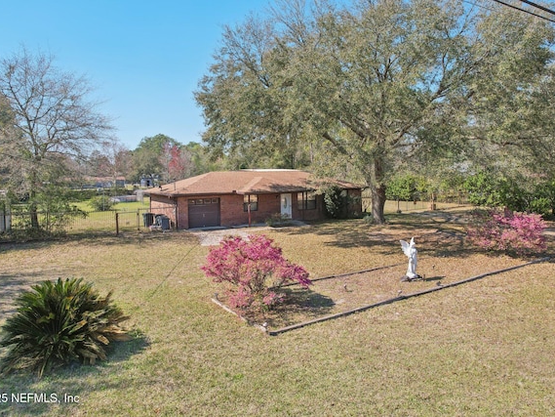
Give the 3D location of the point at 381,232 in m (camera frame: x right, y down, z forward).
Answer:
(5.29, 1.24, 18.24)

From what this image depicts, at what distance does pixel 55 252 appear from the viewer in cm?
1432

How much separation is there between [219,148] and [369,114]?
12980mm

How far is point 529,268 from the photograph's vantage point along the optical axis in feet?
35.7

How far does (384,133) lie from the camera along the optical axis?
1397 cm

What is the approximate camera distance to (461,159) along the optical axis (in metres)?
13.6

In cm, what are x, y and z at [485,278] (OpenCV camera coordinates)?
(568, 192, 979)

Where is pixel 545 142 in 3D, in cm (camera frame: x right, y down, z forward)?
(997, -246, 1327)

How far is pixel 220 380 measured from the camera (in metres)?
4.92

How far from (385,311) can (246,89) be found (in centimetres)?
1204

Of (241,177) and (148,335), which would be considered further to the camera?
(241,177)

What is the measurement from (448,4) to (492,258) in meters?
9.78

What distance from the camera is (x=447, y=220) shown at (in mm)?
22467

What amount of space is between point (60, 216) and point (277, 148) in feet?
38.4

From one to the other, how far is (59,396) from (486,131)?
14910mm

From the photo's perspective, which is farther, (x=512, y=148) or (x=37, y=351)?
(x=512, y=148)

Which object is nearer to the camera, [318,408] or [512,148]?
[318,408]

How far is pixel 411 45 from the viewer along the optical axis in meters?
12.2

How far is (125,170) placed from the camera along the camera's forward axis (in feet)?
207

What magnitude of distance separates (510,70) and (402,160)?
14.9 feet

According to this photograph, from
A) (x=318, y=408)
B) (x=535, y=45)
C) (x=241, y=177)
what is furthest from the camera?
(x=241, y=177)

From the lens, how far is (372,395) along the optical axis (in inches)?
177

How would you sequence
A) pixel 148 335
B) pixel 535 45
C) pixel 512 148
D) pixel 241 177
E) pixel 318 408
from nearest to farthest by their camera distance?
pixel 318 408, pixel 148 335, pixel 535 45, pixel 512 148, pixel 241 177
